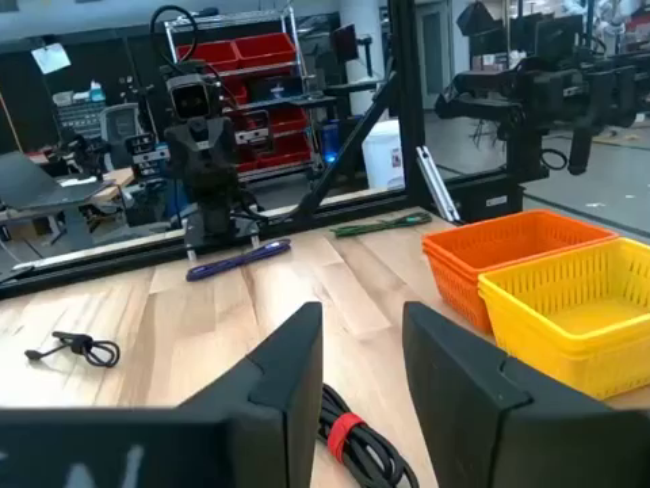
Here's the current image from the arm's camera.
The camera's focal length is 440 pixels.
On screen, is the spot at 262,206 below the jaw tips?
no
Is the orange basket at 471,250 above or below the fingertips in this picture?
above
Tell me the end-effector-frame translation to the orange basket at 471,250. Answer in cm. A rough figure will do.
16 right, then 12 down, then 37 forward
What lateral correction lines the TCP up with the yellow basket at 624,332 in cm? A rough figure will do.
18 right
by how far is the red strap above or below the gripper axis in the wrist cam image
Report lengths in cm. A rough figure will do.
16 down
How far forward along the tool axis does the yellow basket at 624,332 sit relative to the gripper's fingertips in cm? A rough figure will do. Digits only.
15
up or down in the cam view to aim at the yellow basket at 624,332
down
